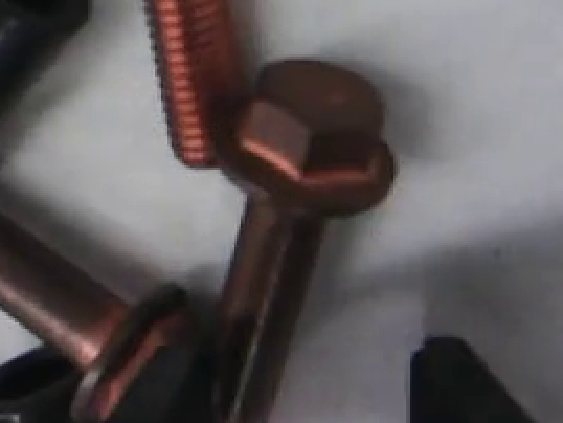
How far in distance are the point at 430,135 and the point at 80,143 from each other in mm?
44

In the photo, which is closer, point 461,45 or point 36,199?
point 461,45

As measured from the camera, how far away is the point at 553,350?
0.380 feet

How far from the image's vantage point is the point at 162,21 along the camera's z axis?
10.5 centimetres

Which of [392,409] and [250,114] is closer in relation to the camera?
[250,114]

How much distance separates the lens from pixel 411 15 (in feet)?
0.347

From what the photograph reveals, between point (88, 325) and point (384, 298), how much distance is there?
0.035 m

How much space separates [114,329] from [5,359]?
3.0cm

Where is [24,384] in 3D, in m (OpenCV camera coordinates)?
(-0.033, 0.022, 0.138)

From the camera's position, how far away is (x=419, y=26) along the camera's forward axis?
0.106 metres

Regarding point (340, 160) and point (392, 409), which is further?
point (392, 409)

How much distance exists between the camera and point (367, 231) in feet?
0.388

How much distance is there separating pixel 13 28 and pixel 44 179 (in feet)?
0.094

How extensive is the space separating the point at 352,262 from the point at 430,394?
21 millimetres

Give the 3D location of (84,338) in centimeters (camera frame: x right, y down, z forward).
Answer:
(-2.3, 1.5, 12.5)

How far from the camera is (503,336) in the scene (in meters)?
0.117

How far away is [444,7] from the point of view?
0.341 feet

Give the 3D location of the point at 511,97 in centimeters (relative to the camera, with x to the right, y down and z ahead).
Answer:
(2.4, -1.2, 10.6)

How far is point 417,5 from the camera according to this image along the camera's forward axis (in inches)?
4.13

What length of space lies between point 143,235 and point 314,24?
37 millimetres

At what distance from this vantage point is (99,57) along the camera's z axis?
12.2cm
